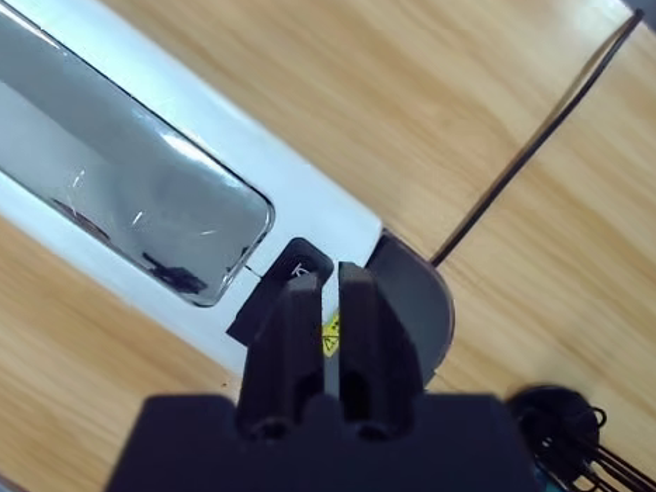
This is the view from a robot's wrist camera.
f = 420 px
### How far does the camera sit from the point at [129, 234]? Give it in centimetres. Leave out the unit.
15.8

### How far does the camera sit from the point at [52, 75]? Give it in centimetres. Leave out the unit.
15.4

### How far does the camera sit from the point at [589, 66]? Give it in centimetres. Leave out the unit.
39.6

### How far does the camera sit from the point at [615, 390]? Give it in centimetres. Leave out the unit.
40.5

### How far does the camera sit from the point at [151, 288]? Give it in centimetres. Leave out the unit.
16.5

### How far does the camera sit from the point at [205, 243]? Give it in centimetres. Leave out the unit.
15.8

